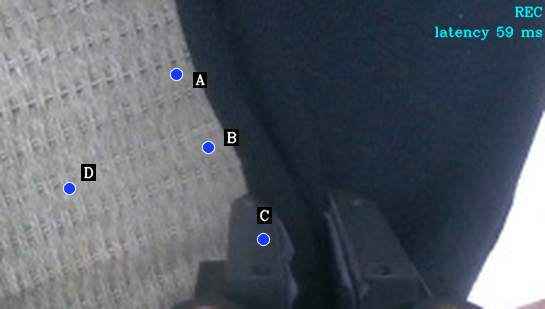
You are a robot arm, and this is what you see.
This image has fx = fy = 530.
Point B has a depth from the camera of 33.9 centimeters.
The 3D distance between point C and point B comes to 24.9 centimeters.
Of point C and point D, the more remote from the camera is point D.
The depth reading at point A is 33.9 centimeters.
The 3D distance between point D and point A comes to 9.9 centimeters.
